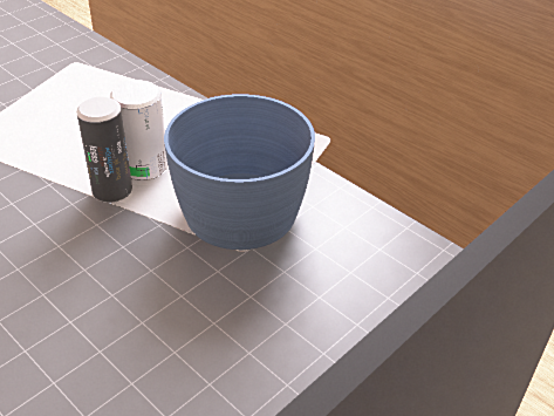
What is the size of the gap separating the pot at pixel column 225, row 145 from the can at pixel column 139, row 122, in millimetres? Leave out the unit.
41
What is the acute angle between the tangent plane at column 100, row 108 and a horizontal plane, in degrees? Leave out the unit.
0
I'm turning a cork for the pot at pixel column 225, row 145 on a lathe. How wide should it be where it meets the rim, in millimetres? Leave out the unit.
170
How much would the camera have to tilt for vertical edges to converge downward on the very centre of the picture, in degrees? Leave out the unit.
49
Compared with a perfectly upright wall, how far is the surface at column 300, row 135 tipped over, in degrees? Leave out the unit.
3
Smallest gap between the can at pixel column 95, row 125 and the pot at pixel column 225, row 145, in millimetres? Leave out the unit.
60
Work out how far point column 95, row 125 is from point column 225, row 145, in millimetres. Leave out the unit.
180
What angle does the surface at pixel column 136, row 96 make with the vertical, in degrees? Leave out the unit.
90
